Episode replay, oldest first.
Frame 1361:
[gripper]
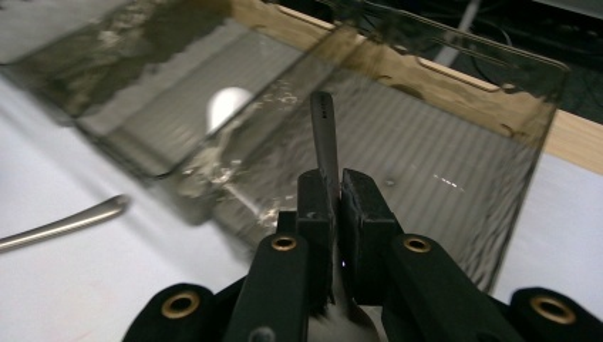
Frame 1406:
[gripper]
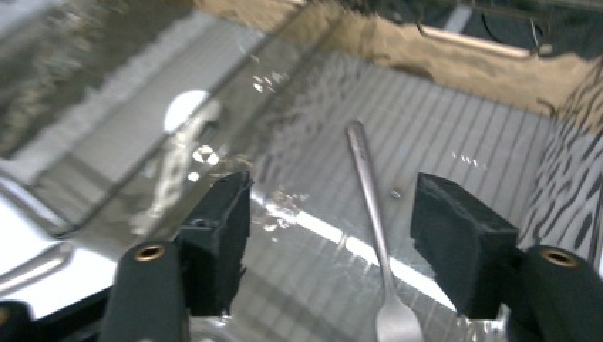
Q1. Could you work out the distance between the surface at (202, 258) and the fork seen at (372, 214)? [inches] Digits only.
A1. 6.0

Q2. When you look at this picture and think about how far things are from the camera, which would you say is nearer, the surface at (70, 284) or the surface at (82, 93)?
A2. surface at (70, 284)

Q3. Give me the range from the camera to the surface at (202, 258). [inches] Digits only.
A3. 2.7

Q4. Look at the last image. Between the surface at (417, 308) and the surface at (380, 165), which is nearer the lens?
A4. surface at (417, 308)

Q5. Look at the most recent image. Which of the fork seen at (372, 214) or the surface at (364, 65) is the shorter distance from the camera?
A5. fork seen at (372, 214)

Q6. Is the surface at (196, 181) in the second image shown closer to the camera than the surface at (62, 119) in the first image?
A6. yes

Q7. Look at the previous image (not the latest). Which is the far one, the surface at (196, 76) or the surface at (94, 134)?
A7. surface at (196, 76)

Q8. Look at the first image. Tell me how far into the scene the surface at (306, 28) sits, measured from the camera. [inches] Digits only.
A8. 14.6

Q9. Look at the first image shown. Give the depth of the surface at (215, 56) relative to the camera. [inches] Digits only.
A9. 14.8

